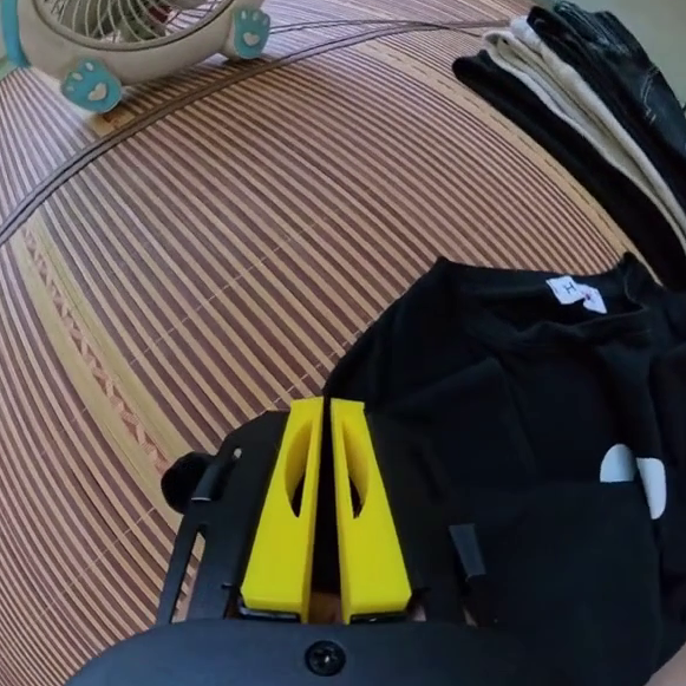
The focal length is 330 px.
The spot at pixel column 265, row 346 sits 18.5 centimetres from the camera.
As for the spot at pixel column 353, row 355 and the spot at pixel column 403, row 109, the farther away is the spot at pixel column 403, row 109.
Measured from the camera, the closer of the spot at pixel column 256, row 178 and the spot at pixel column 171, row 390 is the spot at pixel column 171, row 390.
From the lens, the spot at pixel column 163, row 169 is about 22.4 centimetres away.
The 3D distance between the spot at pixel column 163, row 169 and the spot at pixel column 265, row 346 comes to 17.5 centimetres.
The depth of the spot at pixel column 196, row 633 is 3.9 centimetres.
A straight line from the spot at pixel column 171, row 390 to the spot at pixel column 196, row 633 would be 15.2 centimetres long.
